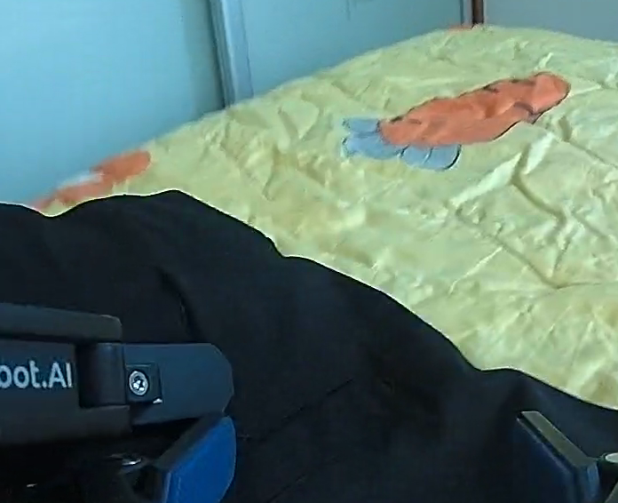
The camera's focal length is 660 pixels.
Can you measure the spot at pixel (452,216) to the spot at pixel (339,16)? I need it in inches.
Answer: 35.8 in
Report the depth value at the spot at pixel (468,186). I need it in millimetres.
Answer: 383 mm
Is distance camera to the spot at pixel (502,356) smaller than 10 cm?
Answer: no
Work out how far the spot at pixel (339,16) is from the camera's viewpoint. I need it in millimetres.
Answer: 1167 mm
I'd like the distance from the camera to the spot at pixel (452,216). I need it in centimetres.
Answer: 35.5 cm
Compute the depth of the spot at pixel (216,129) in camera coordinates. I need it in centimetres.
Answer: 48.9 cm
